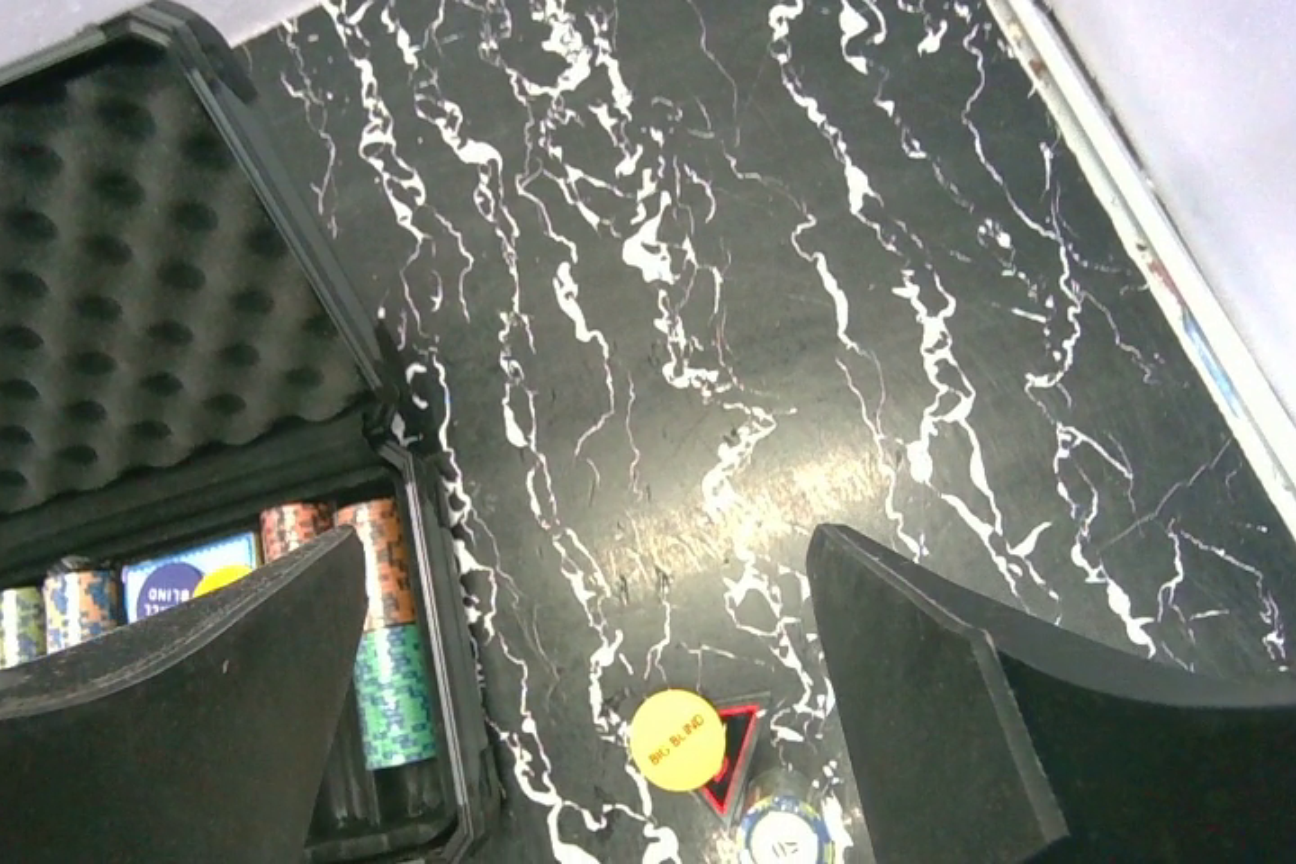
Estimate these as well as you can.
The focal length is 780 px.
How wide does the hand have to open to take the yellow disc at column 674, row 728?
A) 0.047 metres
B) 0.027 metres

A

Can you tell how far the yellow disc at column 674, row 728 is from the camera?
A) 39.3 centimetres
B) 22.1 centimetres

A

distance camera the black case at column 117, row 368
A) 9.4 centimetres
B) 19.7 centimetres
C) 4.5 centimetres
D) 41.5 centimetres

D

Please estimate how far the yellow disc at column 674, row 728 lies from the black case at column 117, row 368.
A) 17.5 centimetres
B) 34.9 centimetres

B

